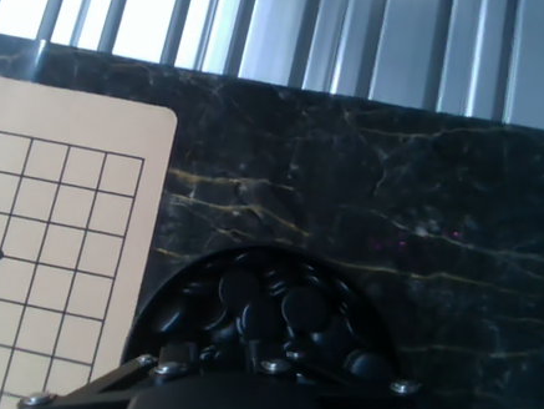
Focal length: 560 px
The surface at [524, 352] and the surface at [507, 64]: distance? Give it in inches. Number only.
6.6
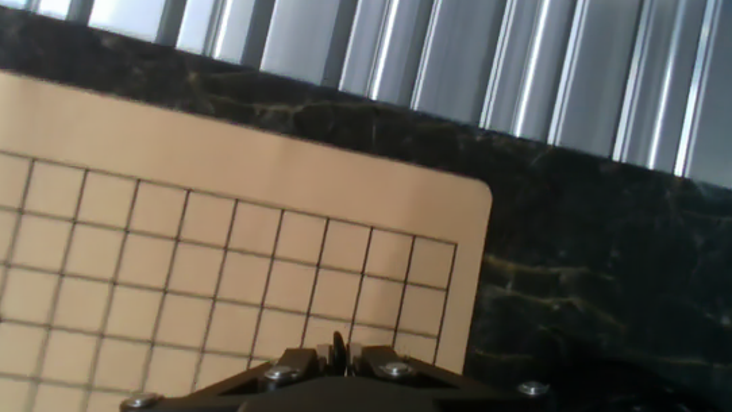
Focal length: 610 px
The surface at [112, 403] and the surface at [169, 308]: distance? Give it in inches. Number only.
1.9
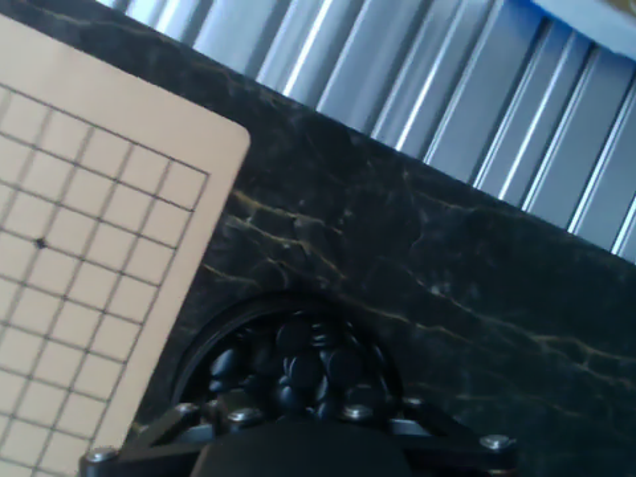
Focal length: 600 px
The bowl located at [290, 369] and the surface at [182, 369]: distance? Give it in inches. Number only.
2.3
